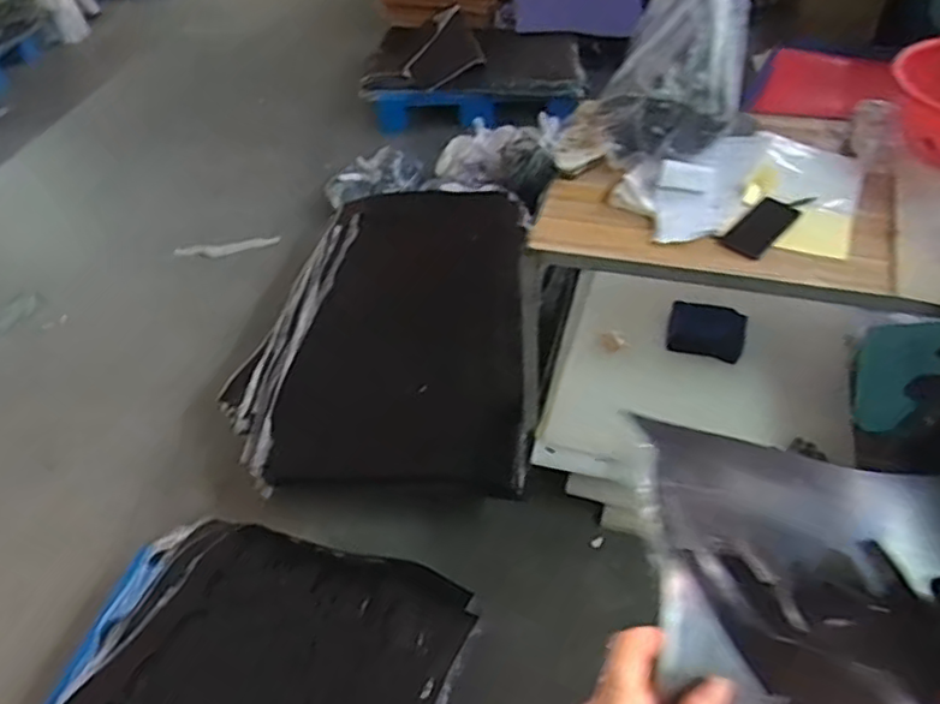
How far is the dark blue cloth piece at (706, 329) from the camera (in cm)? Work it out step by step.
Endpoints: (667, 322), (745, 339)
Physical size ~ 18.4 cm
Size in the image = sqrt((745 - 667)**2 + (339 - 322)**2) = 80 px
Focal length ~ 750 px
Depth = focal length * physical size / size in the image = 750 * 18.4 / 80 = 172.5 cm
